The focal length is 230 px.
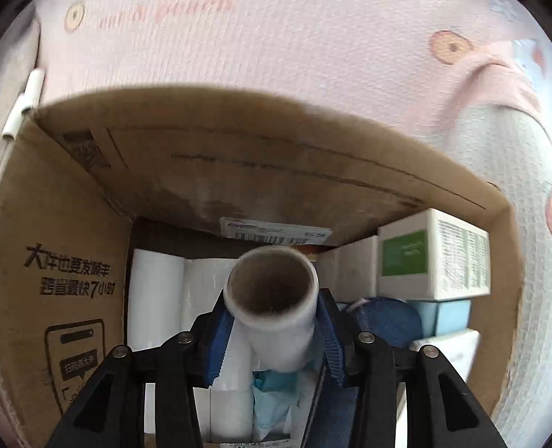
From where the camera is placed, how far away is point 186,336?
2.86 inches

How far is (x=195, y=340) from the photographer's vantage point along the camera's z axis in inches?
2.78

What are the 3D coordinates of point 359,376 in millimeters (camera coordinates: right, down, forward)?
(28, 49, 58)

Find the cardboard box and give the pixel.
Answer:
(70, 215)

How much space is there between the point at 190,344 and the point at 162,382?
0.021m

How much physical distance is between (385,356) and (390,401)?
0.70 inches

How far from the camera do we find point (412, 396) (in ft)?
0.163

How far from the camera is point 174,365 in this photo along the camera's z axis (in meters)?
0.056

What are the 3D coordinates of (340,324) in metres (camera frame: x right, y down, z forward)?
(0.026, 0.041, 0.083)

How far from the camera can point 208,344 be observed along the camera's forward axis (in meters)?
0.070

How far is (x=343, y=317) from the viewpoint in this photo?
8.7 cm

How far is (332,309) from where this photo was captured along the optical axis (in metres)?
0.093

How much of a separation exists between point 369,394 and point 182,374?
0.178ft

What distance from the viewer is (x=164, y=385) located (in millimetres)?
47
